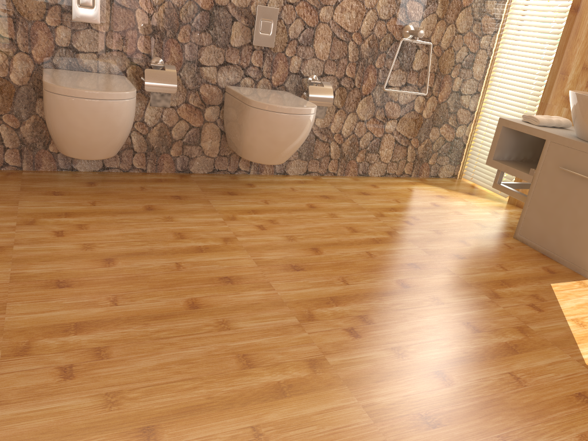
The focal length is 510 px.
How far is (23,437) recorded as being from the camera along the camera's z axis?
1.07 meters

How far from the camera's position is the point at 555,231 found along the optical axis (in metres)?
2.48

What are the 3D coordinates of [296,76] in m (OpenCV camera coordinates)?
(0.01, -0.82, 2.88)

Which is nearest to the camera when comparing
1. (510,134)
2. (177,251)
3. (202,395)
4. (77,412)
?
(77,412)

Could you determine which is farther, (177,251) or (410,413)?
(177,251)

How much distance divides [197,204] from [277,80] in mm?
891

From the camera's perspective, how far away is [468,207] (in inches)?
122

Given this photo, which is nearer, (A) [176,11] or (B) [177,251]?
(B) [177,251]

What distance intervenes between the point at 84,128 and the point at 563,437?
6.50ft

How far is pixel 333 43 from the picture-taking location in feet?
9.51

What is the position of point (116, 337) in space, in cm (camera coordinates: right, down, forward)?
(-50, 33, 142)

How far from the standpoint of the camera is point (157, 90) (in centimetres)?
246

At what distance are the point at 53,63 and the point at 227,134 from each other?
91 centimetres

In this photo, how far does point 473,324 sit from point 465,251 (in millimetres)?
694

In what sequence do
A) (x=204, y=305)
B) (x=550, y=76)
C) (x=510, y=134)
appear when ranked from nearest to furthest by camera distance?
1. (x=204, y=305)
2. (x=510, y=134)
3. (x=550, y=76)

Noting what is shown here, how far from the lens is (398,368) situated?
4.88ft

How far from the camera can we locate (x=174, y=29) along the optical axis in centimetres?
253

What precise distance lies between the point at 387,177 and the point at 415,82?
0.64 metres

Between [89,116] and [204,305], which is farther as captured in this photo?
[89,116]

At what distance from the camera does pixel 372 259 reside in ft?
7.13

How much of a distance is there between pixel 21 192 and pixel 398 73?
220cm

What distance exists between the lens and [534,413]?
1389mm

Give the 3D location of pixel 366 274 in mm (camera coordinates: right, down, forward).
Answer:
(290, 214, 2030)
